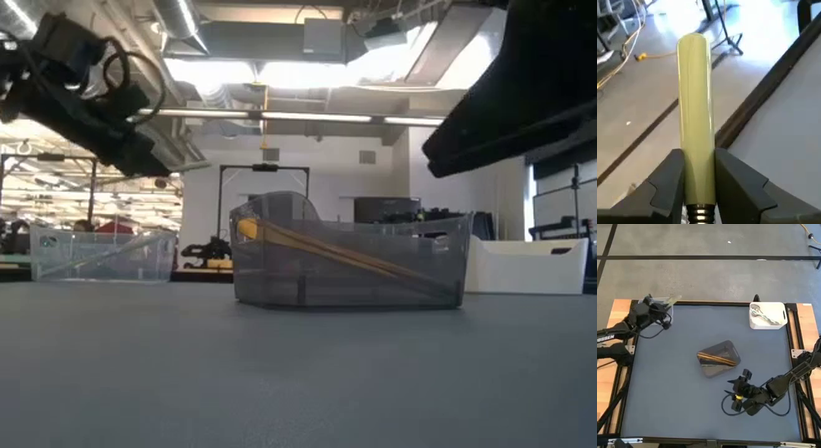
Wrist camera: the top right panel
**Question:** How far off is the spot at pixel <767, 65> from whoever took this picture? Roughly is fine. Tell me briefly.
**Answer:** Roughly 213 centimeters.

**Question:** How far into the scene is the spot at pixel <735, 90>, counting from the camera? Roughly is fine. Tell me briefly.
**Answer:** The depth is 203 centimeters.

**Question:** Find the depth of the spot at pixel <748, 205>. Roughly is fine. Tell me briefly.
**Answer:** I'd estimate 7 centimeters.

